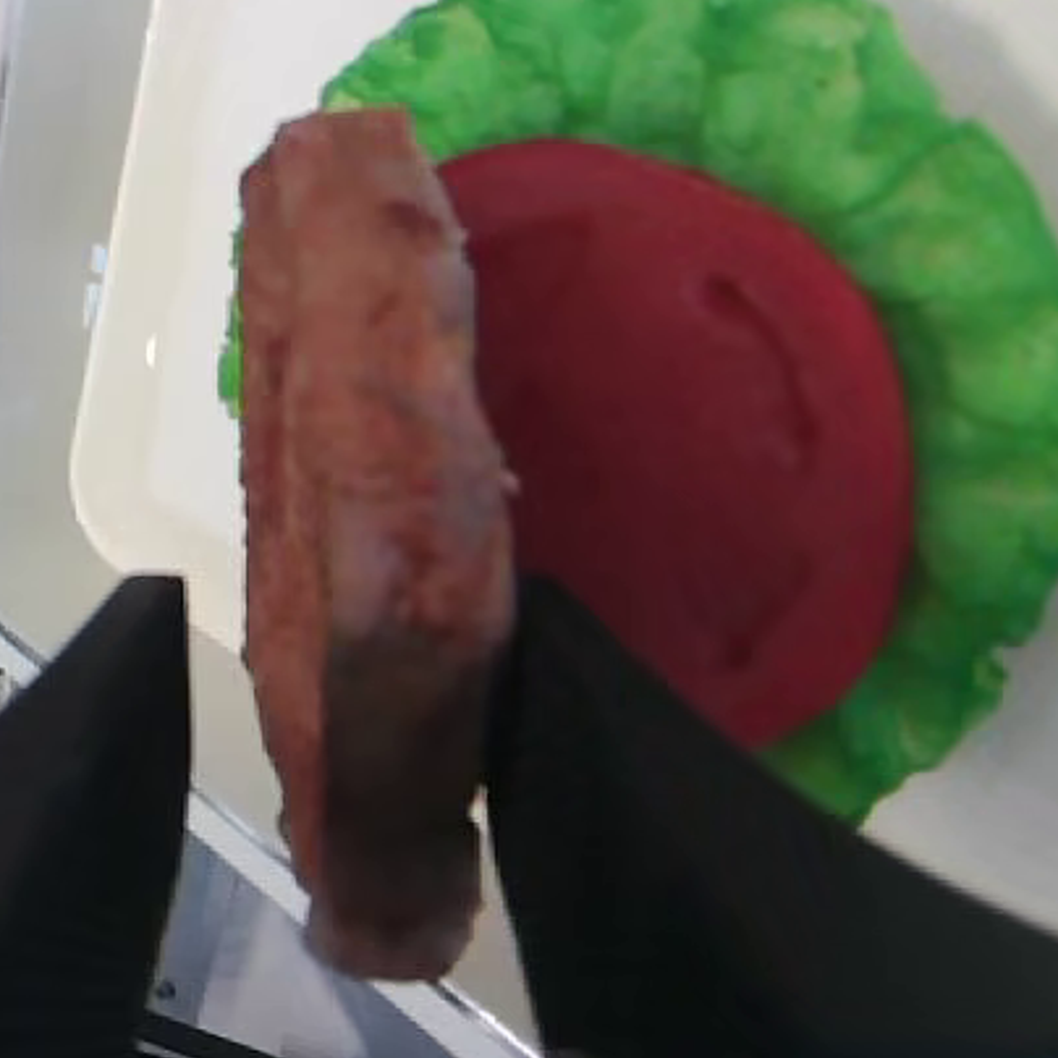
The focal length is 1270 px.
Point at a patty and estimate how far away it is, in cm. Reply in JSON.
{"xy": [370, 569], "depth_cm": 10.4}
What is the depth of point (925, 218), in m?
0.14
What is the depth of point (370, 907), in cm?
11.6
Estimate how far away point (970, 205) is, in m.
0.14
